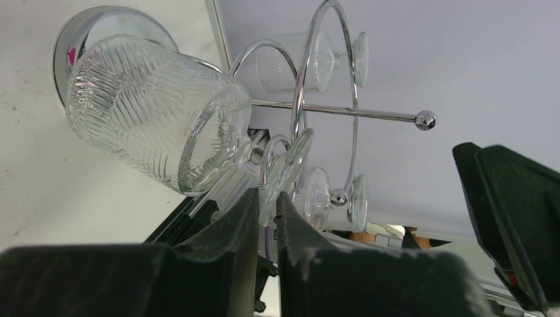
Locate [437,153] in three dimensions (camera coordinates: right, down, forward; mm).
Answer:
(295, -16, 526)

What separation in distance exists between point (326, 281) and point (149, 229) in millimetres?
399

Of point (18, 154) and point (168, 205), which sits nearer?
point (18, 154)

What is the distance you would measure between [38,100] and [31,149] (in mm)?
43

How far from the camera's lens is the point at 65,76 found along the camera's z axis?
259mm

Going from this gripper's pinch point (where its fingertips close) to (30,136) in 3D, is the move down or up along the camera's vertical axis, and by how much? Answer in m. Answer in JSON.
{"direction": "up", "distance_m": 0.039}

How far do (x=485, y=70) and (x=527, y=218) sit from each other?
1.156ft

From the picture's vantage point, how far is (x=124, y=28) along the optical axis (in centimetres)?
28.7

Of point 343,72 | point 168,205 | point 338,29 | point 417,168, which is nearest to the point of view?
point 168,205

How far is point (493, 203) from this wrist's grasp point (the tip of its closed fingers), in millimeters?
122

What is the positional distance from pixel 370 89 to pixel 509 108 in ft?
0.682

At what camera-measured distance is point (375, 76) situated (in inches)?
18.59

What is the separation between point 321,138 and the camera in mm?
597

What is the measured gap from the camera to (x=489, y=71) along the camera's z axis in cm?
40.7

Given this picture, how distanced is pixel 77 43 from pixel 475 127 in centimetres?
55.3

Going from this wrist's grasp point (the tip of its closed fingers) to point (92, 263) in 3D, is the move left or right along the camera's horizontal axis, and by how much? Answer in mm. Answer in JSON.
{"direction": "left", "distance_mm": 16}

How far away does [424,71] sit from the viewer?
0.439m

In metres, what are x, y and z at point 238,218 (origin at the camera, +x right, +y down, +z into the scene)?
(-0.014, 0.020, 0.100)

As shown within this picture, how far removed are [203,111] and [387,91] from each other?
15.88 inches

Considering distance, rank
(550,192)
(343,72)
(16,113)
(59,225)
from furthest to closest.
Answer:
(343,72) > (59,225) > (16,113) > (550,192)

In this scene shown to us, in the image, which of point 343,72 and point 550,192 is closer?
point 550,192

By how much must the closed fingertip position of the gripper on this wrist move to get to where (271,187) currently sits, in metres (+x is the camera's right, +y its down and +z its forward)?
(0.001, -0.004, -0.007)

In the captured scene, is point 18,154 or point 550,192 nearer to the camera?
point 550,192

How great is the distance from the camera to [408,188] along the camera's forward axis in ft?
1.995

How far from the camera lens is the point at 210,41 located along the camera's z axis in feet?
1.396

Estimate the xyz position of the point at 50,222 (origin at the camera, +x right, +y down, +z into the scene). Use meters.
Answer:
(-0.218, 0.058, 0.270)

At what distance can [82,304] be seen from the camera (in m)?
0.030
